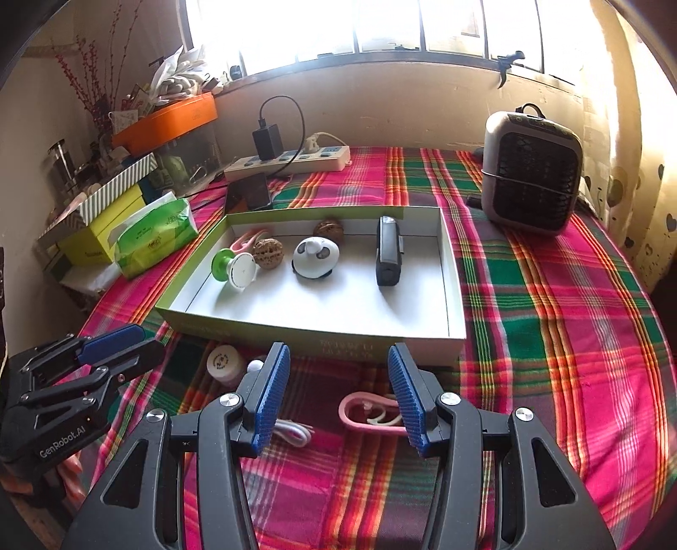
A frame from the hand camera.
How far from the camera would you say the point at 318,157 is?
Approx. 41.6 cm.
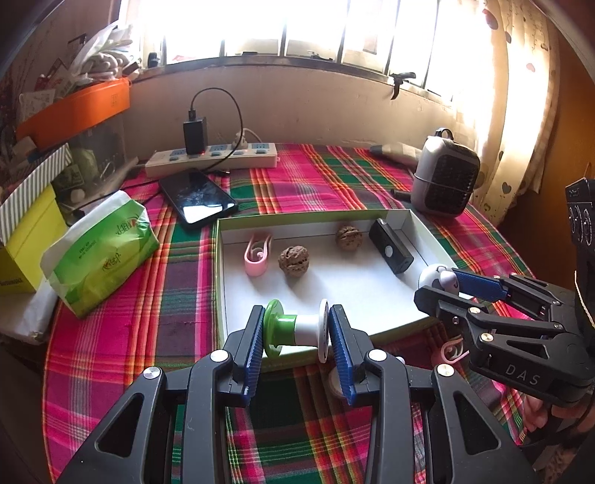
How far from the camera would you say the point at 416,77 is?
Approx. 47.6 cm.
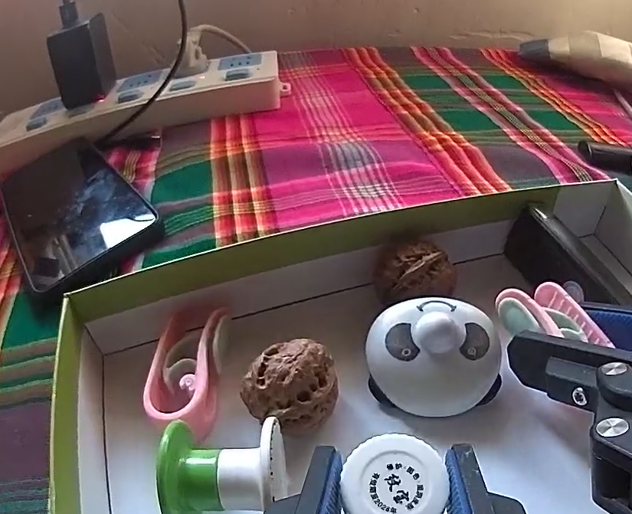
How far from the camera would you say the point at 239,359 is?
Approx. 16.7 cm.
